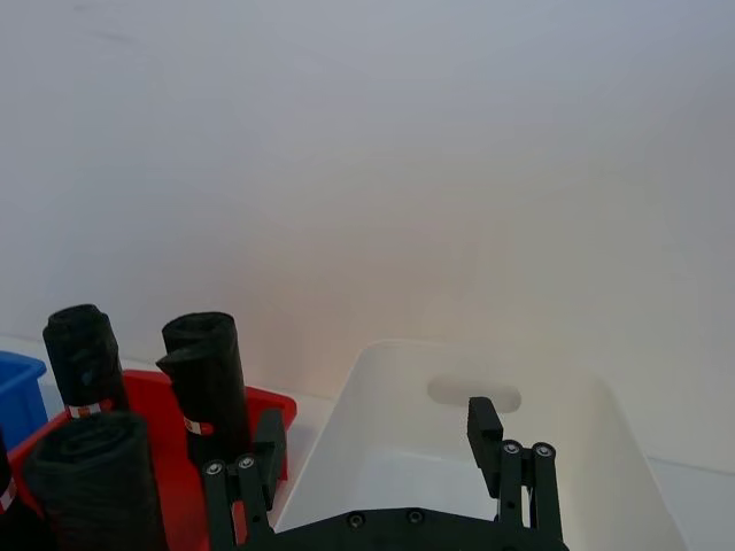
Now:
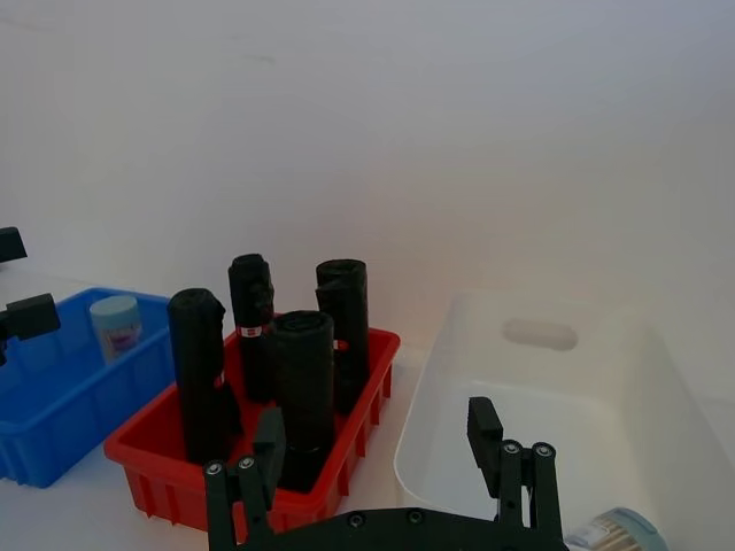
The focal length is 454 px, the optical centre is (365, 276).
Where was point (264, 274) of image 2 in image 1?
[101, 331]
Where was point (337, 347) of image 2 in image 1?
[197, 430]
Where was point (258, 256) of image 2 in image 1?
[92, 308]
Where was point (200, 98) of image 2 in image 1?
[43, 90]
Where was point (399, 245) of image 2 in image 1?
[303, 278]
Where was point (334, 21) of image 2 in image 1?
out of view
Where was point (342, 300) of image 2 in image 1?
[198, 372]
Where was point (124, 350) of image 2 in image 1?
out of view
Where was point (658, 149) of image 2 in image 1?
[612, 165]
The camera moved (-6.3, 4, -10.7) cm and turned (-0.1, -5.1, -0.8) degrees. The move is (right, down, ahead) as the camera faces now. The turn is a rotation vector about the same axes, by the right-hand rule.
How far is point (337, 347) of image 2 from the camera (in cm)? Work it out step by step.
Same point in image 1: (197, 430)
Lens distortion: small
Without the rotation = (197, 430) rotated by (0.1, 5.1, 0.8) degrees = (240, 423)
Parallax in x = 240 − 337 = -97 px
Pixels from centre = 240 − 365 = -125 px
Depth = (focal length × move right − pixels from centre × move ahead) ÷ parallax = (454 × (-6.3) − (-125) × (-10.7)) ÷ (-97) = (-2860.2 − 1337.5) ÷ (-97) = -4197.7 ÷ (-97) = 43.3 cm
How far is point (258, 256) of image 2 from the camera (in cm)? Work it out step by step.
Same point in image 1: (92, 308)
Lens distortion: small
Without the rotation = (92, 308) rotated by (0.1, 5.1, 0.8) degrees = (144, 302)
Parallax in x = 144 − 258 = -114 px
Pixels from centre = 144 − 365 = -221 px
Depth = (focal length × move right − pixels from centre × move ahead) ÷ parallax = (454 × (-6.3) − (-221) × (-10.7)) ÷ (-114) = (-2860.2 − 2364.7) ÷ (-114) = -5224.9 ÷ (-114) = 45.8 cm
